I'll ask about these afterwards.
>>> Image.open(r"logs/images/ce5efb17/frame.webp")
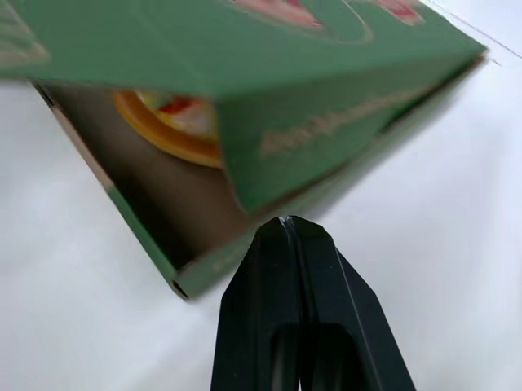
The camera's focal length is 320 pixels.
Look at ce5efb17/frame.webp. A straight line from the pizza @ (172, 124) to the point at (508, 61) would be 29.6 centimetres long.
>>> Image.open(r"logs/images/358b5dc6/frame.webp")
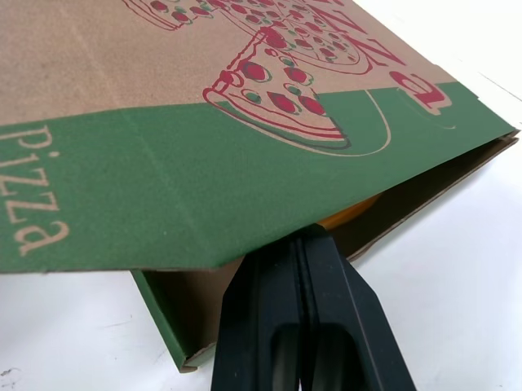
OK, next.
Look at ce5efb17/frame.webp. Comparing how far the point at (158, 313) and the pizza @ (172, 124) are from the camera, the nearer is the point at (158, 313).
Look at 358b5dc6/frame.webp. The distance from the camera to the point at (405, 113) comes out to 14.2 centimetres.
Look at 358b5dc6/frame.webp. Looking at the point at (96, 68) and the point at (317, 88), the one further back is the point at (317, 88).
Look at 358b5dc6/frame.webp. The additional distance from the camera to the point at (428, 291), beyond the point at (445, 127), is 3.9 centimetres.
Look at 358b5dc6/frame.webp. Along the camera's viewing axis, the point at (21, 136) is 6.4 centimetres out.
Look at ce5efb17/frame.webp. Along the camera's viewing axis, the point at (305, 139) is 10.8 centimetres out.
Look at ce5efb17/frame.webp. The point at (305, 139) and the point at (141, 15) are 5.9 centimetres apart.
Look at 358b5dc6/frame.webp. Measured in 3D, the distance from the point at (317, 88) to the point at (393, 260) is 12.1 centimetres.
